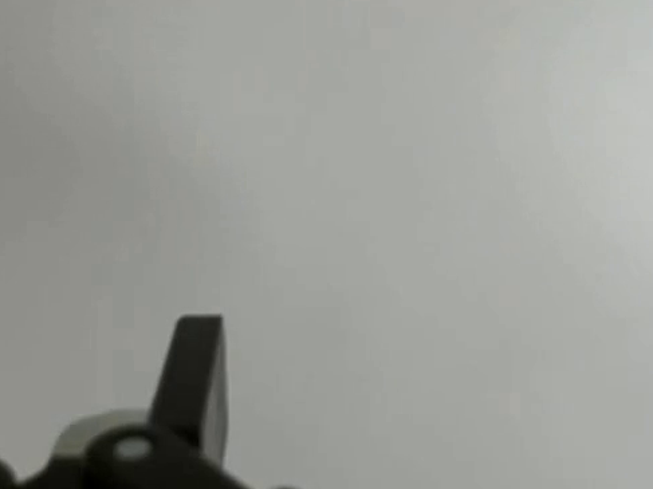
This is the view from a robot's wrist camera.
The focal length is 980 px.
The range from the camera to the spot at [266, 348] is 0.343 m.
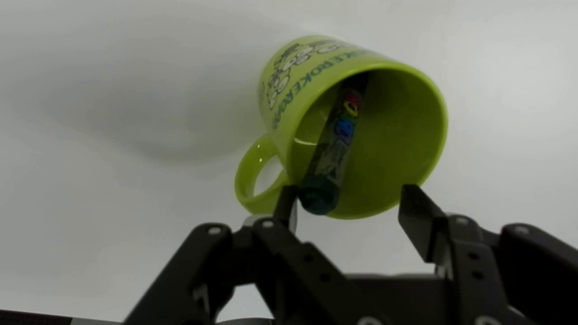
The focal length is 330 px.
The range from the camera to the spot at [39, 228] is 0.245 m.
